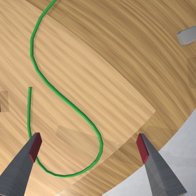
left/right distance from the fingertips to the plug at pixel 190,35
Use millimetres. right by 124 millimetres
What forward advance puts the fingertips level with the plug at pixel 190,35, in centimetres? 4.5 centimetres
